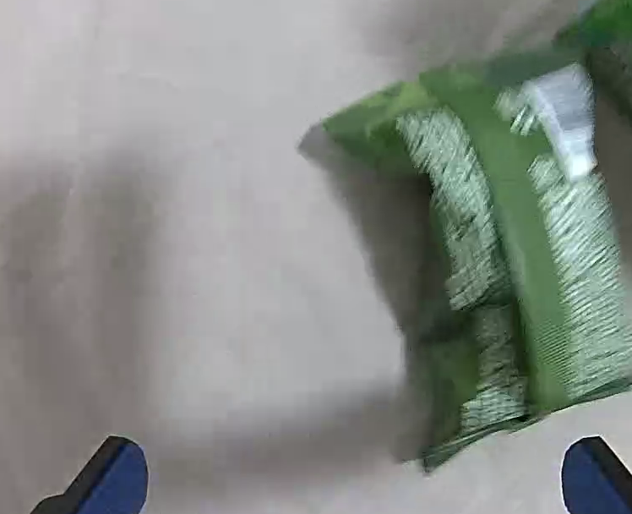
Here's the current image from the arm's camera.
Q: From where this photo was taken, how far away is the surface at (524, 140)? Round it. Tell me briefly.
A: Estimated at 12 centimeters.
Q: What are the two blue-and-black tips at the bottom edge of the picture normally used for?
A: They are normally used for gripping and picking up objects.
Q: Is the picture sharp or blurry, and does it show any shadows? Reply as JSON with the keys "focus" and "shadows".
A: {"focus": "blurry", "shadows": true}
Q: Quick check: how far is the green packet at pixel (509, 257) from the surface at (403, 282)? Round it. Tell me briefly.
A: Around 3 centimeters.
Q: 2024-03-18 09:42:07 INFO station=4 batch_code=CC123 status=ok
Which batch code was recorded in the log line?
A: The batch code recorded is CC123.
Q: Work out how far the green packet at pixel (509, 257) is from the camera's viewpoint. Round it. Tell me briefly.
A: Somewhere near 12 centimeters.
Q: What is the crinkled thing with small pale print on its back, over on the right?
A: A sealed packet
